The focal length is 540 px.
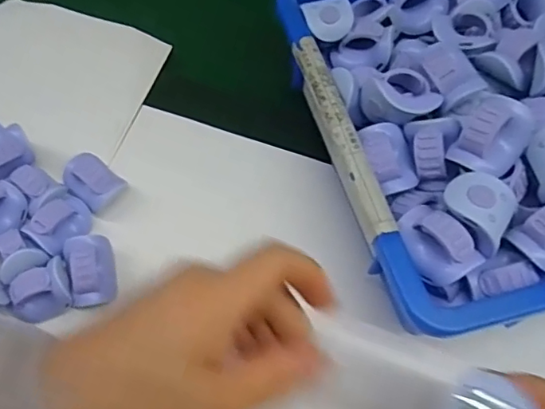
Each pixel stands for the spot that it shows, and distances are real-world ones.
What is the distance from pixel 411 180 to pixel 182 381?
0.177 meters

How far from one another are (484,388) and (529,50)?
0.195 m

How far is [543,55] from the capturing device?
1.078ft

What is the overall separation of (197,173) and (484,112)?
260 mm

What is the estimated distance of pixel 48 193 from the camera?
1.054ft

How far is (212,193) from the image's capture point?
49.6 centimetres

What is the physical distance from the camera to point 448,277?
11.51 inches

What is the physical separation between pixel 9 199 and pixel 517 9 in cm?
36.7

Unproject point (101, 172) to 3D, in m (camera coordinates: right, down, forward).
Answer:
(-0.111, -0.021, 0.336)

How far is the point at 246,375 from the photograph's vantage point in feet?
0.757

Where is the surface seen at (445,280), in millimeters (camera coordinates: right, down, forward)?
(84, 38, 293)

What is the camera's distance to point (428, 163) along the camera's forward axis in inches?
12.48

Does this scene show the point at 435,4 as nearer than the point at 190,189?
Yes

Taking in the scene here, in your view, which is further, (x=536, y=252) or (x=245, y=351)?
(x=536, y=252)

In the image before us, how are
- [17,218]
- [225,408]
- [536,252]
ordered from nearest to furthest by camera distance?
[225,408], [536,252], [17,218]

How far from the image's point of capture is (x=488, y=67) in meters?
0.346

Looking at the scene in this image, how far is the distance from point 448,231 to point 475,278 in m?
0.036

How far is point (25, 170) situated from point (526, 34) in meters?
0.311

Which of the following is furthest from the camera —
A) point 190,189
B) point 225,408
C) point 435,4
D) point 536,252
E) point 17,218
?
point 190,189

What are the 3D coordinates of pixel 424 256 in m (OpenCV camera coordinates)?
(0.076, 0.026, 0.299)

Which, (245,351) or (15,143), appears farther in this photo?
(15,143)

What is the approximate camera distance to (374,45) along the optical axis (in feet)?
1.190

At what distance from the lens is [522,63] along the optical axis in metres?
0.337
